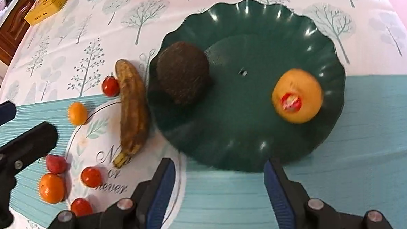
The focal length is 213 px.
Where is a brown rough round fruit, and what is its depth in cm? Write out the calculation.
Location: (183, 73)
Opposite edges: (166, 95), (200, 49)
Span in pixels = sqrt((200 - 166)^2 + (95 - 49)^2) = 57 px
Actual span ≈ 6.4 cm
Depth = focal length * actual span / span in pixels = 213 * 6.4 / 57 = 23.9 cm
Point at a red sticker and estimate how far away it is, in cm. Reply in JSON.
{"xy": [291, 102], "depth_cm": 19.1}
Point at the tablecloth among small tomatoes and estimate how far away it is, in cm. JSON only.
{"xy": [71, 187], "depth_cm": 23.8}
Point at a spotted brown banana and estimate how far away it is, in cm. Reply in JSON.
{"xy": [132, 112], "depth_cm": 23.4}
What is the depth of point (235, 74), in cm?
26.1
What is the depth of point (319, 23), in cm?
28.6
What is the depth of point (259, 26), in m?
0.282
